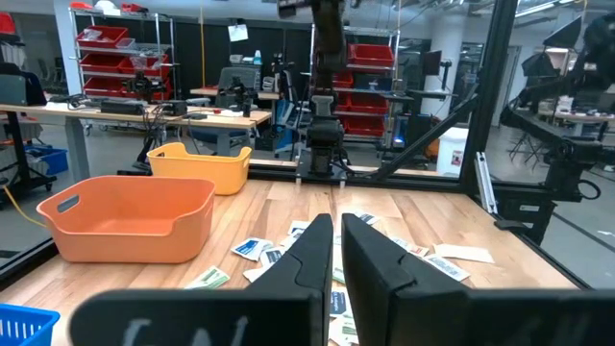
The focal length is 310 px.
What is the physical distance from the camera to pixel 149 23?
4428mm

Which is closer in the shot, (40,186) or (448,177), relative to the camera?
(448,177)

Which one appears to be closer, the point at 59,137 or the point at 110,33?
the point at 59,137

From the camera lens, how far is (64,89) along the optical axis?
4.35m

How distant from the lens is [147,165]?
4.357 feet

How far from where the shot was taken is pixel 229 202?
627 mm

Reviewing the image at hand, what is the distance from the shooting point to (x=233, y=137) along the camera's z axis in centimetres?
235.1

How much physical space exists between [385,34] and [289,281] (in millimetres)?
4936

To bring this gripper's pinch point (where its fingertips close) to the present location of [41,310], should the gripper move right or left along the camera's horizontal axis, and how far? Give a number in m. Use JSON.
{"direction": "left", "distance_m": 0.230}

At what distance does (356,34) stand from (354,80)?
693 millimetres

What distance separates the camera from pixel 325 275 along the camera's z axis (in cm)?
6.4

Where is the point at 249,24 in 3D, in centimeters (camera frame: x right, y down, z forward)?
(-89.0, -221.8, 453.7)

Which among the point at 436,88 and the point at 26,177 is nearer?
the point at 26,177

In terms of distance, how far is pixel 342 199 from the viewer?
2.224ft

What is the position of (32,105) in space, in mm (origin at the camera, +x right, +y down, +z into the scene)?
(-1874, -476, 2077)

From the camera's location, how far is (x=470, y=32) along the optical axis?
4094mm

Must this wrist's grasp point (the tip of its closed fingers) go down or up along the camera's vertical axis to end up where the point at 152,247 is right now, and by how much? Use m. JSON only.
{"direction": "down", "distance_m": 0.073}

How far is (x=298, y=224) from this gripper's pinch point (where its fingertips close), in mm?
449

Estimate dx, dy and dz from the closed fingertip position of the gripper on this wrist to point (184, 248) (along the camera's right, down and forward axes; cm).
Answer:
(-17.6, 7.7, 30.1)

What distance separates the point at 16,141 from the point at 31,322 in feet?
9.83

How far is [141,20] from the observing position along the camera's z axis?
441.1 centimetres

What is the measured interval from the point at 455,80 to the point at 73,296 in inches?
185.85

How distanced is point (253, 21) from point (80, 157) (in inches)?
120.83

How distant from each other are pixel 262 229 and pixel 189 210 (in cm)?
12.5

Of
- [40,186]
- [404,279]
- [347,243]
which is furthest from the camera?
[40,186]

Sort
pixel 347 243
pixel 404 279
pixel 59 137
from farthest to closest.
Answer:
pixel 59 137 → pixel 347 243 → pixel 404 279

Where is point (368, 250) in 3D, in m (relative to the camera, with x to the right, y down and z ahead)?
(0.014, 0.018, 0.077)
